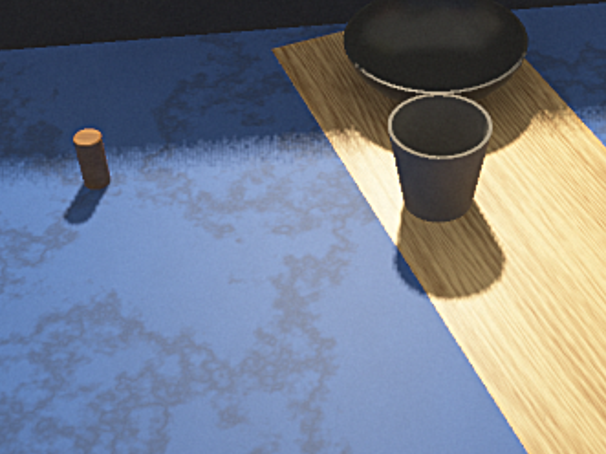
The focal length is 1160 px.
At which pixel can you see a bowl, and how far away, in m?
(434, 44), 1.135 m

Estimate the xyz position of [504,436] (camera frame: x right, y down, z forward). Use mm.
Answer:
(139, 145, 801)

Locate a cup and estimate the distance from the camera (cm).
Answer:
(438, 134), 97.5 cm

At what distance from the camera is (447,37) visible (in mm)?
1136

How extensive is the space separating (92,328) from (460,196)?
306 mm

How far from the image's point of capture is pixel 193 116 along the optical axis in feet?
3.549

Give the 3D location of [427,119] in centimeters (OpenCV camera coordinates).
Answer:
(10.4, -9.0, 96.6)

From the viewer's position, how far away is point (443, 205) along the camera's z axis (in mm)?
942

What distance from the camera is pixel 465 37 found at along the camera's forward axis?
1130mm

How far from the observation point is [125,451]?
2.671 feet

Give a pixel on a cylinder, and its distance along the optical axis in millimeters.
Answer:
(92, 158), 989 millimeters

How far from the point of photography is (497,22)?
1112 millimetres

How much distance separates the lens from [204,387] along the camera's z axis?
2.789 feet

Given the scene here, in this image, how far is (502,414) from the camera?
0.814 m
